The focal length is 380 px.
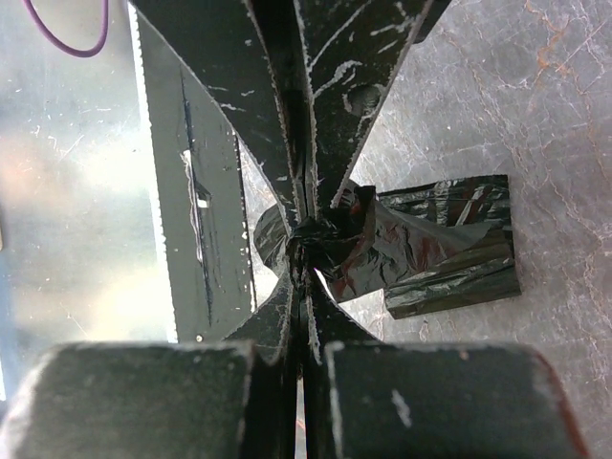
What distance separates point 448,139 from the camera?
1.124 ft

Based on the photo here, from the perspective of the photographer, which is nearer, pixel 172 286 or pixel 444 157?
pixel 444 157

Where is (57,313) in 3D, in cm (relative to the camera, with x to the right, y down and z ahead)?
(-35.5, 11.8, 53.4)

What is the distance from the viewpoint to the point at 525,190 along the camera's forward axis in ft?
1.062

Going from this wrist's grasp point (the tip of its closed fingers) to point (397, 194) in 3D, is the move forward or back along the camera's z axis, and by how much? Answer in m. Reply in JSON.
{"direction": "forward", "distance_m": 0.210}

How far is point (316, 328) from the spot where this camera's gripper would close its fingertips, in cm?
6.3

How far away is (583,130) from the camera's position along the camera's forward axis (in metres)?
0.306

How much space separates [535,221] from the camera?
32.3 cm

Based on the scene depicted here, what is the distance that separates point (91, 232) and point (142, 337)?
0.156 m

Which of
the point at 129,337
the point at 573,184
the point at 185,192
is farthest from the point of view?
the point at 129,337

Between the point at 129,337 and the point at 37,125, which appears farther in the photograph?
the point at 37,125

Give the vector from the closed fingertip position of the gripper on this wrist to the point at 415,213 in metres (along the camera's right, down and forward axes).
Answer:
(0.107, -0.034, 0.206)

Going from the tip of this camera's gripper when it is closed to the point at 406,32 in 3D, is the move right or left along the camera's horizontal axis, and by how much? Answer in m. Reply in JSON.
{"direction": "right", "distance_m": 0.019}

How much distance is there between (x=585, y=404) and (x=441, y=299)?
14.5 cm

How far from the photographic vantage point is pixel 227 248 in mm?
431

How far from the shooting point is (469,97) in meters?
0.334

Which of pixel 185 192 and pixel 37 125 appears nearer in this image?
pixel 185 192

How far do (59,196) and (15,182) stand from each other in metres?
0.092

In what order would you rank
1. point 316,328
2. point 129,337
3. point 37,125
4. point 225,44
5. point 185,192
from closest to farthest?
point 225,44, point 316,328, point 185,192, point 129,337, point 37,125

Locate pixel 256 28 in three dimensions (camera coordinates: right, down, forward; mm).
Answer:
(-8, -34, 62)

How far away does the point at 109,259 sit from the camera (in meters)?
0.493

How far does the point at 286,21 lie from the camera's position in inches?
2.60

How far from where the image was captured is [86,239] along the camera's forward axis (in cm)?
50.5

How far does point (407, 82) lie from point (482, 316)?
22.8 cm

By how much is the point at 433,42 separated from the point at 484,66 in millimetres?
51

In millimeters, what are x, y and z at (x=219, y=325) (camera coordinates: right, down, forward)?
(-100, 111, 441)

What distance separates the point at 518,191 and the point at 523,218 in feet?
0.078
